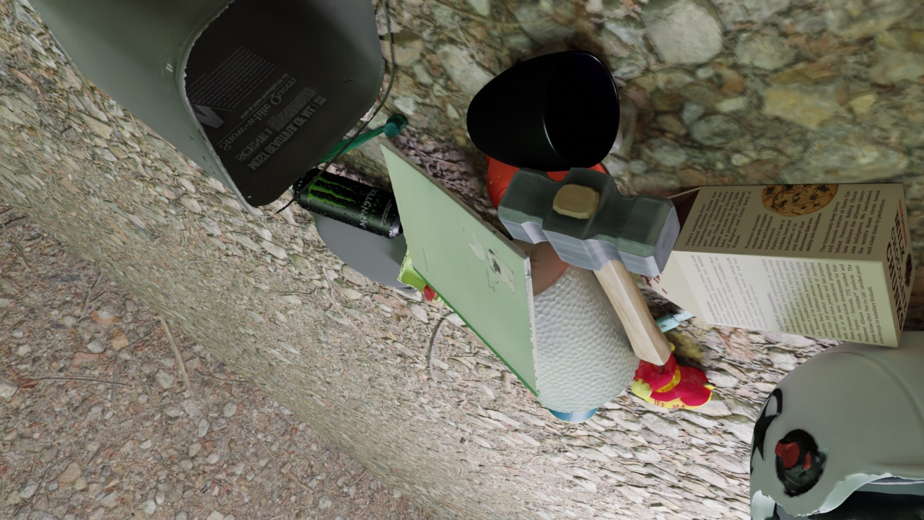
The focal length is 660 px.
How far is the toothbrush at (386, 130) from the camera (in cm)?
72.8
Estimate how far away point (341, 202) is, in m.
0.766
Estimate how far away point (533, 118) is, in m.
0.473
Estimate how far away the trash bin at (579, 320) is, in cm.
71.0
